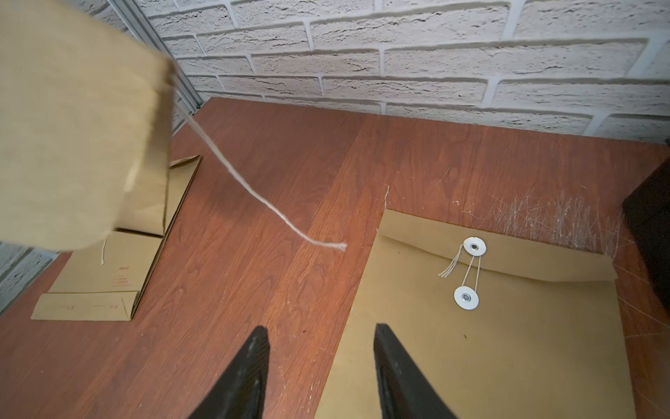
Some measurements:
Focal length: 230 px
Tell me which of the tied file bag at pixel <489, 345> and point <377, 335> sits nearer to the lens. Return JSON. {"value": "point <377, 335>"}
